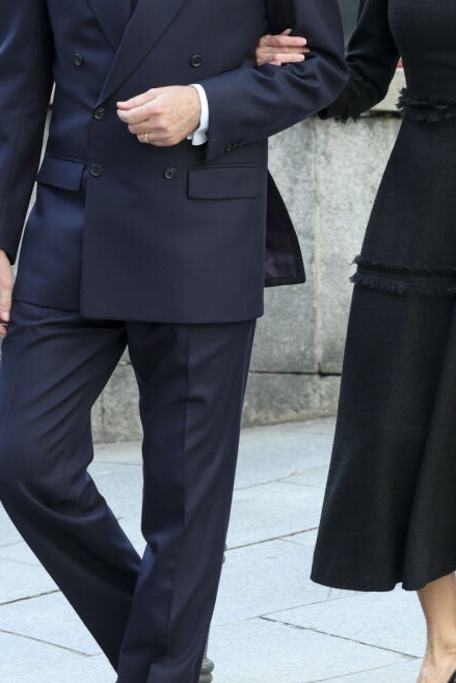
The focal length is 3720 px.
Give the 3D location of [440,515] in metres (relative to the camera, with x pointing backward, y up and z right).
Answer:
(-8.04, -0.38, 0.46)

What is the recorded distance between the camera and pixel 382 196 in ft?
27.0

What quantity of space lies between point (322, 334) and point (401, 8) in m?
7.43

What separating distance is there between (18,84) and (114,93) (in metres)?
0.36

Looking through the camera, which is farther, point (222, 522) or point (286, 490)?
point (286, 490)

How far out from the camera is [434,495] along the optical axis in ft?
26.3

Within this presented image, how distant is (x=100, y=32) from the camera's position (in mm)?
7612

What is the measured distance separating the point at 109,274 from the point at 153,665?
809 mm

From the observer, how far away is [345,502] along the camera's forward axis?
817cm

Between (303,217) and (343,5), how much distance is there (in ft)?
3.14

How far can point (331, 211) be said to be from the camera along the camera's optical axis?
15.4 meters

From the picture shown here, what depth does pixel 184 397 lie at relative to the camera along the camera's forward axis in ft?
25.2

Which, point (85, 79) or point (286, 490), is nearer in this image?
point (85, 79)

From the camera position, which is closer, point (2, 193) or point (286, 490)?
point (2, 193)

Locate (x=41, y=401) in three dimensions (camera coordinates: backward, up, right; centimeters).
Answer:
(-762, -12, -38)

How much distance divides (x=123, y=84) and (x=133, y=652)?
1.18 metres

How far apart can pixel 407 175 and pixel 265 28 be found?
0.51 meters

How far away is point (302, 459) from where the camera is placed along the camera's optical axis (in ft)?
46.6

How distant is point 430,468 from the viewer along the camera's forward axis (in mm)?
7976

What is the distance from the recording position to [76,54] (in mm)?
7665

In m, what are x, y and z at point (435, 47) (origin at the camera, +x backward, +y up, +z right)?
(-8.05, 0.64, 0.45)
